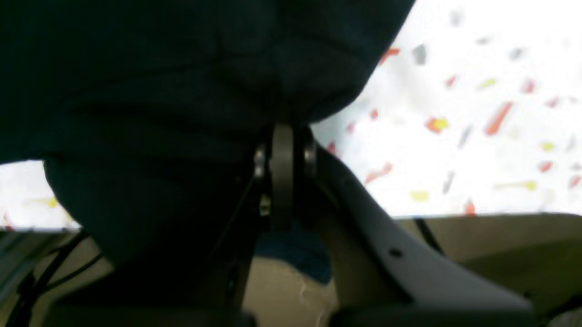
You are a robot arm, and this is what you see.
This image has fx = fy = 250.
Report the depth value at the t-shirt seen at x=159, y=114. Maybe 5.0 in.
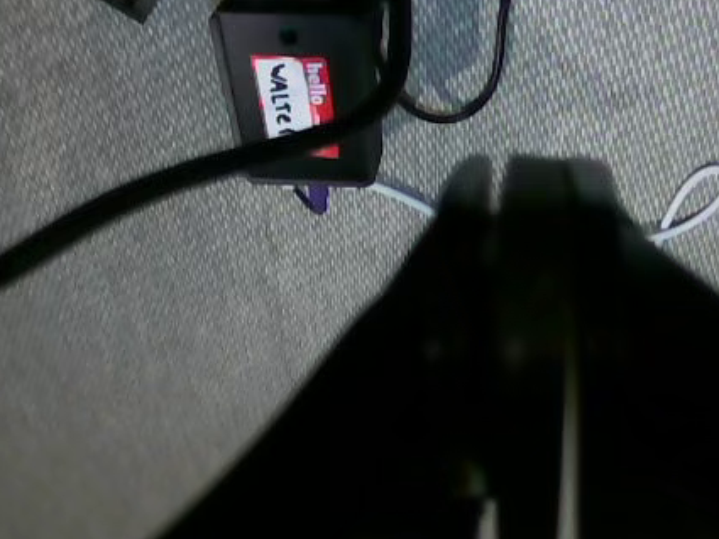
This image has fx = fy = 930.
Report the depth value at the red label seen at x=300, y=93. Maybe 24.1 in.
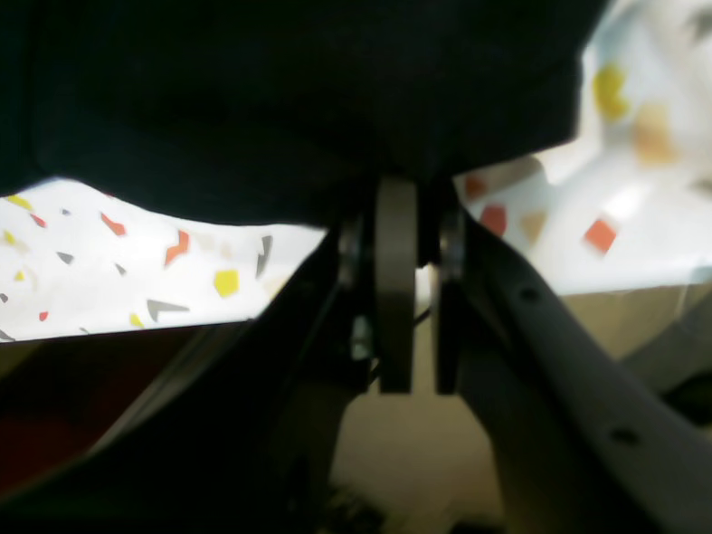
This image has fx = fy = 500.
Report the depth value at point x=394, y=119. Maybe 4.5 in.
